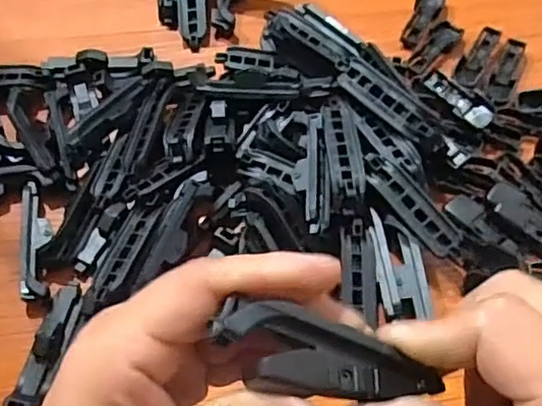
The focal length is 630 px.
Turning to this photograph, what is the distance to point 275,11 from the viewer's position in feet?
1.408

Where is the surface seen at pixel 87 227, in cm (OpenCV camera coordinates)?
(-10.4, 1.4, 34.8)

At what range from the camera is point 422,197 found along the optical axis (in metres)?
0.342

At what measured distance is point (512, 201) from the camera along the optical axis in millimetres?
358

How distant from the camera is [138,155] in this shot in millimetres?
354

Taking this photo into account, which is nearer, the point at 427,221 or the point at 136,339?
the point at 136,339

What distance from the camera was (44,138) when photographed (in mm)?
368

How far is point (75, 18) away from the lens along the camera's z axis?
0.442 m

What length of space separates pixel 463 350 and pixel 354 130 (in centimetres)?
20.8

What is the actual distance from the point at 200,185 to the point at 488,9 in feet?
0.821

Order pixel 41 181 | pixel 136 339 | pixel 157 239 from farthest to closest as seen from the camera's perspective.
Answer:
pixel 41 181 → pixel 157 239 → pixel 136 339

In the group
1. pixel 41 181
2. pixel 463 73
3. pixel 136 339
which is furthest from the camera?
pixel 463 73

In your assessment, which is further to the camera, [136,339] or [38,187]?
[38,187]

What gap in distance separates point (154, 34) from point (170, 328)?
30.6cm

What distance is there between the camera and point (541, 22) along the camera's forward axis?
0.445 meters

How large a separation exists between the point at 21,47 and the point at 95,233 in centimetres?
15.8

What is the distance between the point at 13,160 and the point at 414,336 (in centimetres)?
28.2

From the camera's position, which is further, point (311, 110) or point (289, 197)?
point (311, 110)

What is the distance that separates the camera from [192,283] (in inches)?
6.89

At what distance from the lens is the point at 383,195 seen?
33.8cm

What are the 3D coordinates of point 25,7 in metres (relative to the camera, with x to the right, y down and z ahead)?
(-0.175, -0.139, 0.448)

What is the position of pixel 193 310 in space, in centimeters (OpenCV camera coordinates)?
(-2.2, 3.0, 17.4)

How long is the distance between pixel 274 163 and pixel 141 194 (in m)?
0.076
